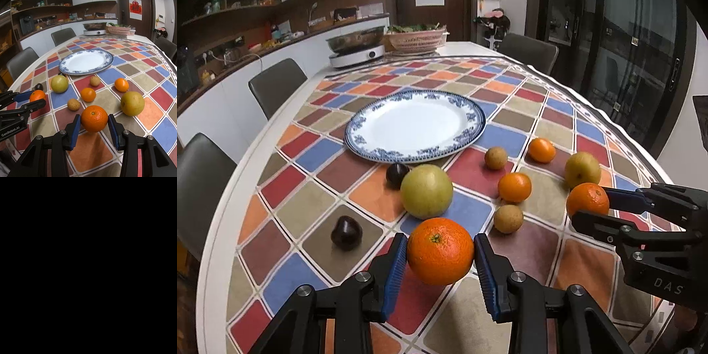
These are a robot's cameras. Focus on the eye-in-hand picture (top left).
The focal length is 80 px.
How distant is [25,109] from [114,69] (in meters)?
0.27

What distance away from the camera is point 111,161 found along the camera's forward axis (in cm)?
9.5

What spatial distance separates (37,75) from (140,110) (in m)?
0.39

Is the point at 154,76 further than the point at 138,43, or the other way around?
the point at 138,43

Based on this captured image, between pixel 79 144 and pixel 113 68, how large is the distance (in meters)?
0.24

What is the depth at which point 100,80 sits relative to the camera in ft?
0.77

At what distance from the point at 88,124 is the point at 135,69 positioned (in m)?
0.26

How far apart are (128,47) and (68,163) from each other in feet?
1.86

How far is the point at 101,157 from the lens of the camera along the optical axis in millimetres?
103

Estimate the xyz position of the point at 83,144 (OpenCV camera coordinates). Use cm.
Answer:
(-1.0, 9.9, 12.6)

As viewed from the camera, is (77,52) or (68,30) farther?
(68,30)

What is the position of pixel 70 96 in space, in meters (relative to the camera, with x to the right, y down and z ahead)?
(-0.045, 0.021, 0.209)

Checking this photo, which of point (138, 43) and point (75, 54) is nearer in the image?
point (75, 54)

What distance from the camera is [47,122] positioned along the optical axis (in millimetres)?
164

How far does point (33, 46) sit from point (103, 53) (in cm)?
100.0

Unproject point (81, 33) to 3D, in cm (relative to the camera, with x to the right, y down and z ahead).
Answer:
(-20.4, -134.4, 174.5)

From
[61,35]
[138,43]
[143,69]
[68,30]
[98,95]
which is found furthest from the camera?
[68,30]

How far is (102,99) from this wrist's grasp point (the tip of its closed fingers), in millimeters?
70

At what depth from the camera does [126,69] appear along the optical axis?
10.39 inches

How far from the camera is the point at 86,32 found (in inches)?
28.61

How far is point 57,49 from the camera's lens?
54.9 centimetres

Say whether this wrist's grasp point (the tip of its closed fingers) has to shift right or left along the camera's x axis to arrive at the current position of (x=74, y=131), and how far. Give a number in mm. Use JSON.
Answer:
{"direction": "left", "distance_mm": 25}

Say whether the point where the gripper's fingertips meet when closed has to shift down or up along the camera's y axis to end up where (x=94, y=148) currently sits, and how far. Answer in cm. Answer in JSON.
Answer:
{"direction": "down", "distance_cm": 5.8}

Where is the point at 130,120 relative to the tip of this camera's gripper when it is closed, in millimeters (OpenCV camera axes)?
(72, 19, 17)

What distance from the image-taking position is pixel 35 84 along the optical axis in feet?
0.91

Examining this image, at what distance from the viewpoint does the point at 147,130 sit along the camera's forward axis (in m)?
0.12

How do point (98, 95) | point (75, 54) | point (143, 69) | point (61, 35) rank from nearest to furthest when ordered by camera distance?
point (98, 95), point (143, 69), point (75, 54), point (61, 35)
